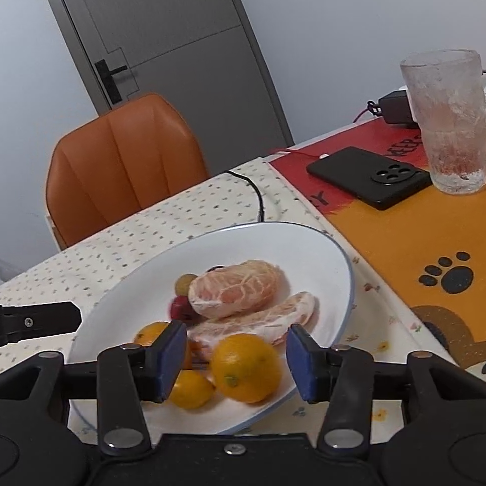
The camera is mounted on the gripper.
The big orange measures 40 mm across.
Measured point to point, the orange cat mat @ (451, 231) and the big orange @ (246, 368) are 207 mm apart.
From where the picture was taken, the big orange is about 189 mm away.
